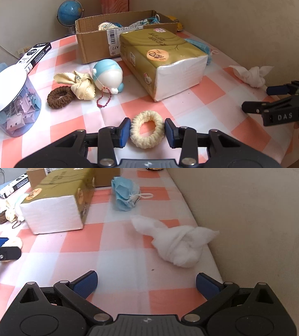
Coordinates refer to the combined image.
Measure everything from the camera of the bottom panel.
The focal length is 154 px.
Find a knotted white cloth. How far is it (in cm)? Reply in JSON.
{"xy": [177, 240], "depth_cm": 15.2}
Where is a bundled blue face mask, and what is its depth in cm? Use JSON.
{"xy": [124, 195], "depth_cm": 22.9}
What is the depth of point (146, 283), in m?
0.150
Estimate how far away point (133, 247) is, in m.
0.187
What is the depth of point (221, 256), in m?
0.173
